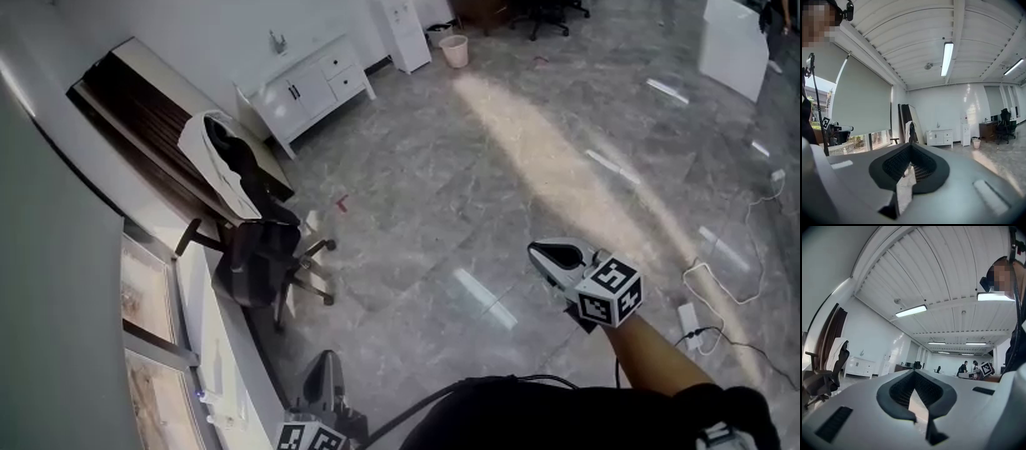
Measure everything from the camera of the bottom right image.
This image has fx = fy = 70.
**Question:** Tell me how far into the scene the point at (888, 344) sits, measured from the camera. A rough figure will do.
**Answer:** About 3.4m

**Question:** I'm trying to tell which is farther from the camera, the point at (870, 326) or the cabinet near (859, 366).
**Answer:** The point at (870, 326)

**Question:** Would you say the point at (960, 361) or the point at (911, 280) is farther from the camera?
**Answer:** The point at (960, 361)

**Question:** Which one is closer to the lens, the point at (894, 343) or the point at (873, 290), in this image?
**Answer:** The point at (873, 290)

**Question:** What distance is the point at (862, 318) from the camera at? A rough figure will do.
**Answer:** About 2.3m

